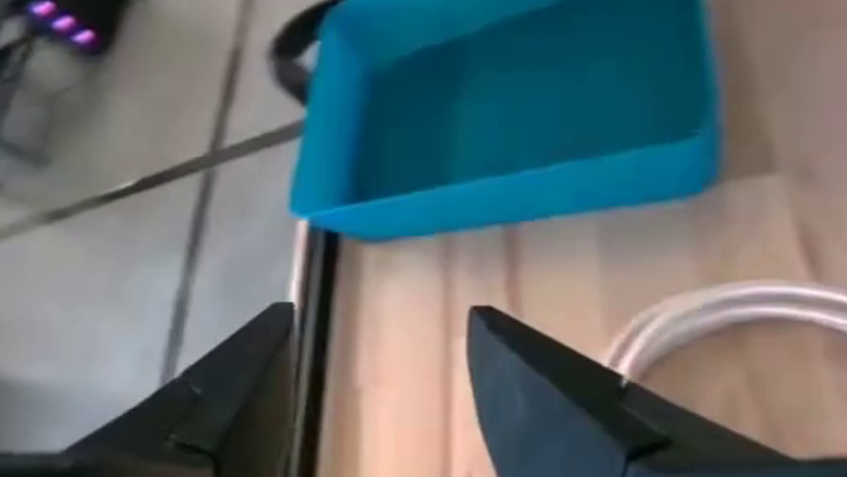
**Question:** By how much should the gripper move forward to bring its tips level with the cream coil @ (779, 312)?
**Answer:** about 147 mm

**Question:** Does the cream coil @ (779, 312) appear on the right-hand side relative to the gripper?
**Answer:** yes

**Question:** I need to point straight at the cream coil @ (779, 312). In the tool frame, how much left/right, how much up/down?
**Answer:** right: 191 mm and down: 71 mm

